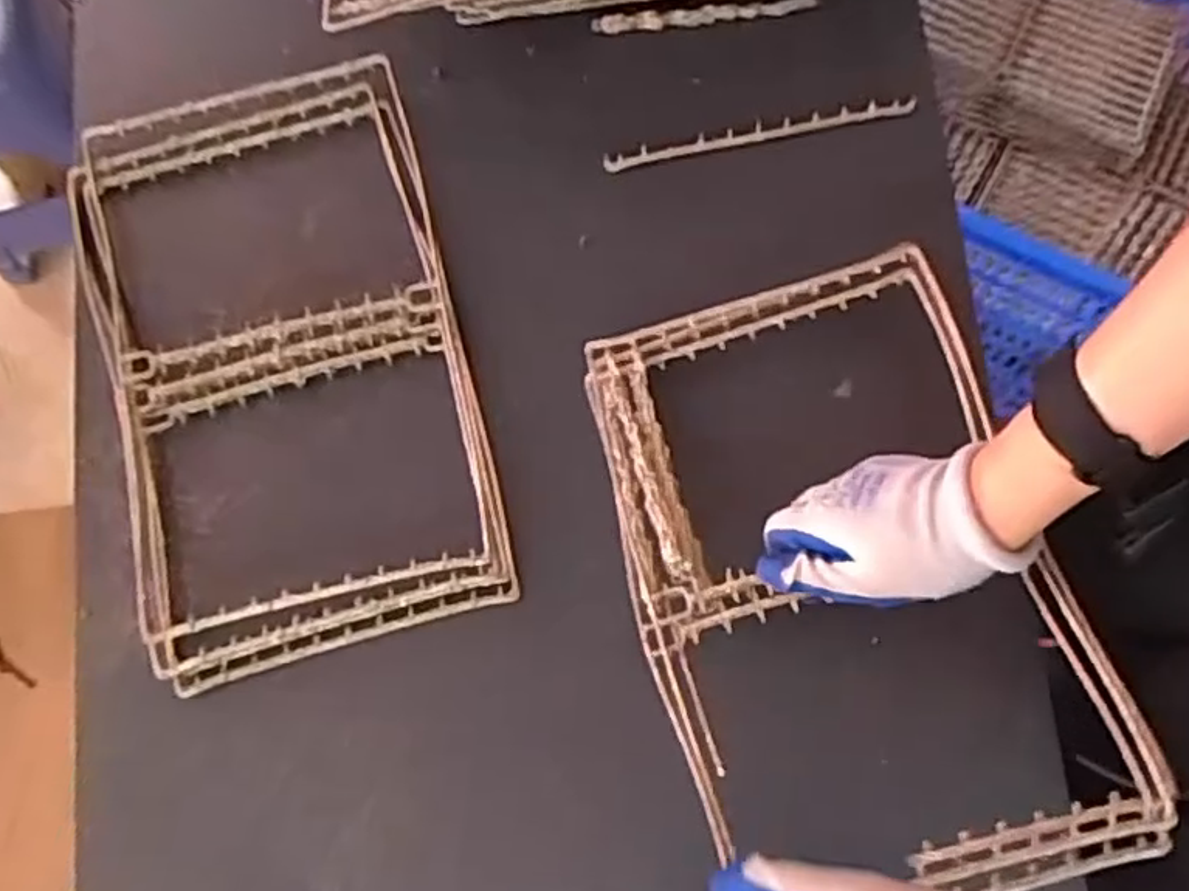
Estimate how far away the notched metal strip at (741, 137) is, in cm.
61.3
